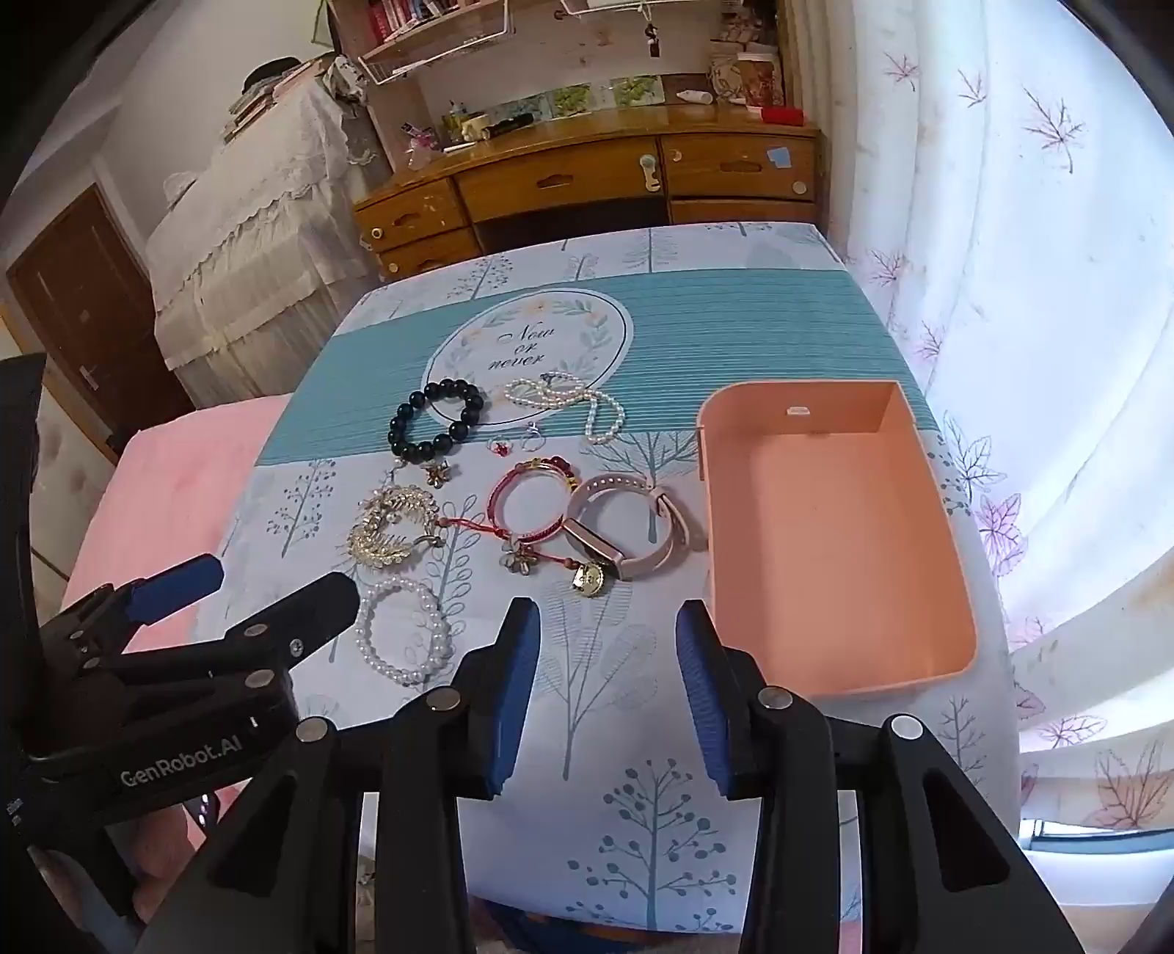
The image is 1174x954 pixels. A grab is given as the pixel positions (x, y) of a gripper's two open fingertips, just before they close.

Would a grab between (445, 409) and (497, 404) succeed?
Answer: Yes

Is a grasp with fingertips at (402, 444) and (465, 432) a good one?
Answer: No

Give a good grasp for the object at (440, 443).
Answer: [[454, 409], [488, 385]]

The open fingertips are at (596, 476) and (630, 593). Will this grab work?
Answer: Yes

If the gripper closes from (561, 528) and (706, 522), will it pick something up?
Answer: No

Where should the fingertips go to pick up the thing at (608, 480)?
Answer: [[563, 567], [657, 484]]

